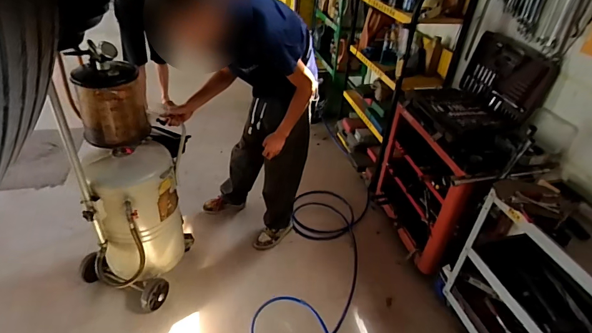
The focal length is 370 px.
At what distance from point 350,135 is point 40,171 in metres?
1.969

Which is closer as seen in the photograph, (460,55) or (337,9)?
(460,55)

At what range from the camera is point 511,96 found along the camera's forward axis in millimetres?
1531

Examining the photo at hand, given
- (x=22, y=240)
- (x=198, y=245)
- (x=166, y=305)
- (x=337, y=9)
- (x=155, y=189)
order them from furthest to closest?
(x=337, y=9), (x=22, y=240), (x=198, y=245), (x=166, y=305), (x=155, y=189)

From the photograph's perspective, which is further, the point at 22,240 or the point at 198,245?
the point at 22,240

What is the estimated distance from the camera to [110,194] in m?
1.397

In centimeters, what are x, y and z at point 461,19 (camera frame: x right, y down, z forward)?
(79.8, -71.4, 178.1)

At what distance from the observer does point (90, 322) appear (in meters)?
1.586

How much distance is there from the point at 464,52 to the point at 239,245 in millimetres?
1489

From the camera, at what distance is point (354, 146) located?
254.2 cm

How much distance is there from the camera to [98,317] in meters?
1.605

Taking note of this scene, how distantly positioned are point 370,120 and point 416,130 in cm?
62.5

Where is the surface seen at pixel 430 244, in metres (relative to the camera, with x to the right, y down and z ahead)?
(0.633, 0.366, 1.733)

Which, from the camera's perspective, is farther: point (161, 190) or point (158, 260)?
point (158, 260)

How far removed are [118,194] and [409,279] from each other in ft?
4.518

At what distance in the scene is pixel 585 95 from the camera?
123.8cm

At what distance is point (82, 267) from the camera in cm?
170.7

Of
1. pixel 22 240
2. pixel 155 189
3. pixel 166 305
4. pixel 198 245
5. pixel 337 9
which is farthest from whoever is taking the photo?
pixel 337 9

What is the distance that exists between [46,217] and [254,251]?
1.337 m

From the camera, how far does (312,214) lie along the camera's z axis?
7.071ft

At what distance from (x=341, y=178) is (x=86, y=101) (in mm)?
1781

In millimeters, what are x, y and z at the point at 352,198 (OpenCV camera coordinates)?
(395, 225, 2575)

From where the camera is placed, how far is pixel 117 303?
1.658m
